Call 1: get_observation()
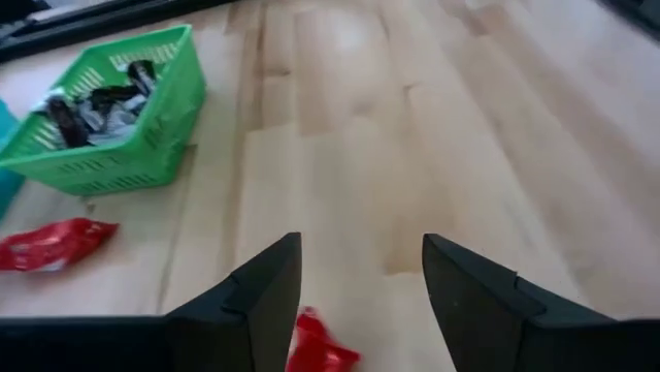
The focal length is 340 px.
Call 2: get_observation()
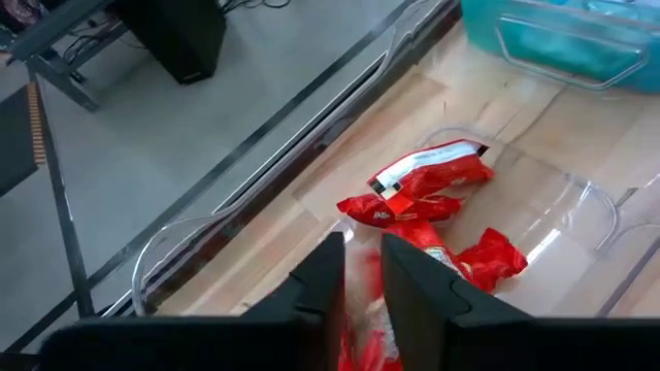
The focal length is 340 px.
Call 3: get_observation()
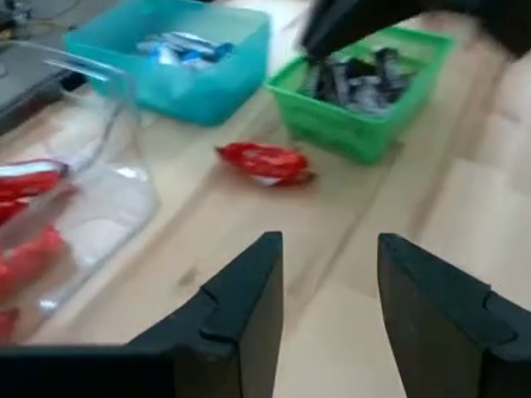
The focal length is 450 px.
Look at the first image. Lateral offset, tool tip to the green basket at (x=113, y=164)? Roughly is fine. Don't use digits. left: one hundred fifty-nine millimetres
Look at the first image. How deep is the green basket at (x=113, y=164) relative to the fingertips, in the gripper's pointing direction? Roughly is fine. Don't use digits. one hundred twenty millimetres
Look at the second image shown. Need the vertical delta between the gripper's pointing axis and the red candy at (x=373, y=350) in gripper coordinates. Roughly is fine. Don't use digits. down: ninety-four millimetres
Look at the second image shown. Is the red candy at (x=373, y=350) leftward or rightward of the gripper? right
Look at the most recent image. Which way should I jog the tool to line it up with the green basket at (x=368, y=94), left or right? right
